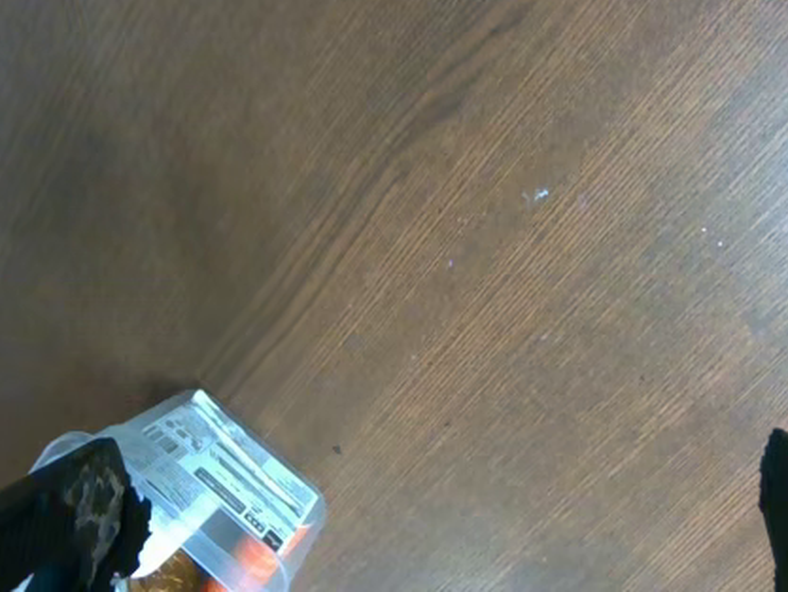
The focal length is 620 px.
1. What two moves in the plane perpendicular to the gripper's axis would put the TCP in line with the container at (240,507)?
8.9 centimeters left, 16.6 centimeters down
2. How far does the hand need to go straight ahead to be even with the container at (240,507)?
About 14.5 centimeters
